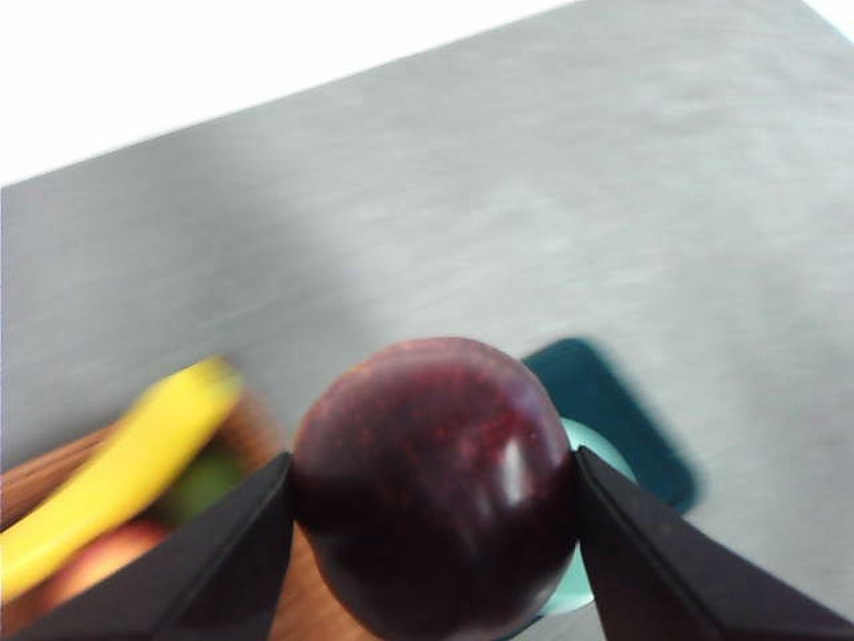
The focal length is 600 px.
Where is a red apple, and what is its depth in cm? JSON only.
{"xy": [431, 470], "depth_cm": 9.5}
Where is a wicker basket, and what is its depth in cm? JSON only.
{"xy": [310, 613], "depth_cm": 40.1}
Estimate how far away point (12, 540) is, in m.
0.337
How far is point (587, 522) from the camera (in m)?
0.106
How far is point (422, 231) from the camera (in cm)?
56.6
